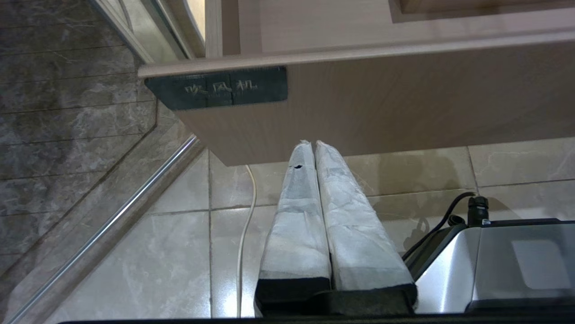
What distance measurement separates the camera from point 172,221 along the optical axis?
0.612 meters

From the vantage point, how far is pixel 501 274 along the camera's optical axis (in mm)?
360

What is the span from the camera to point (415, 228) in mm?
609

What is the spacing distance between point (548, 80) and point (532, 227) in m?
0.225

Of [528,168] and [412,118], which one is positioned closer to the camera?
[412,118]

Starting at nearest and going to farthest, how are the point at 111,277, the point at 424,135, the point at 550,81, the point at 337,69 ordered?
the point at 337,69
the point at 550,81
the point at 424,135
the point at 111,277

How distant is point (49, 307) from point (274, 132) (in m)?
0.598

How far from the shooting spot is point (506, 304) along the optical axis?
0.351m

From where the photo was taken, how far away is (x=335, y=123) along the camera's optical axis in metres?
0.287

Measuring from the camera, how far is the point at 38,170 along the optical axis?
24.58 inches

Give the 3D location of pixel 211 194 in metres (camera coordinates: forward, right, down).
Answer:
(0.631, -0.160, 0.053)

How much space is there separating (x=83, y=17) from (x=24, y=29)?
0.474 feet

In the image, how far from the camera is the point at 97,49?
2.299 feet

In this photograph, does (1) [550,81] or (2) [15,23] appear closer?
(1) [550,81]

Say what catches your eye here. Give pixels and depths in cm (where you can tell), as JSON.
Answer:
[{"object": "small dark label", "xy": [217, 88], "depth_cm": 21.4}, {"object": "white cord", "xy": [240, 257]}]

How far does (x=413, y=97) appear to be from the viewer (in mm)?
250

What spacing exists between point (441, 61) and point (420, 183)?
47.9cm

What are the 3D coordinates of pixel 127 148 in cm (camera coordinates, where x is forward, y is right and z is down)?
(63.6, -34.4, -4.7)
